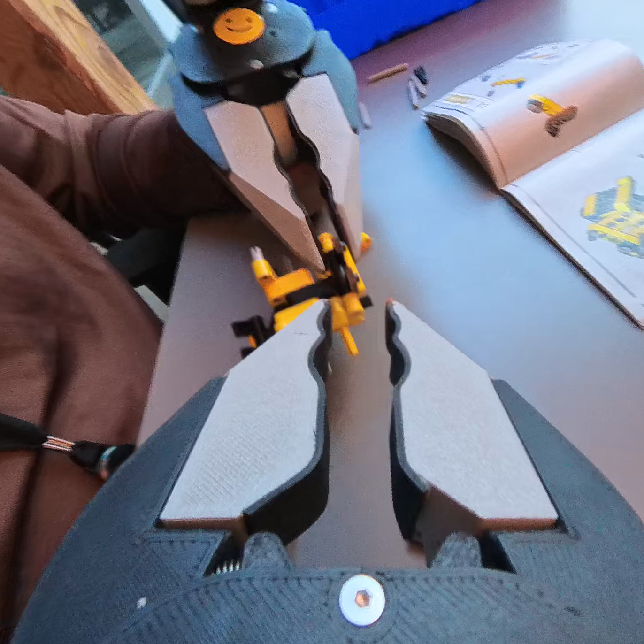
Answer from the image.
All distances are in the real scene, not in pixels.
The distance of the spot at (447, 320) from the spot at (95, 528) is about 0.177 metres.
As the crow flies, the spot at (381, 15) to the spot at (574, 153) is 0.278 metres.
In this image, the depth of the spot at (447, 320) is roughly 0.201 metres.
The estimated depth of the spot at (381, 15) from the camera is 0.386 metres.
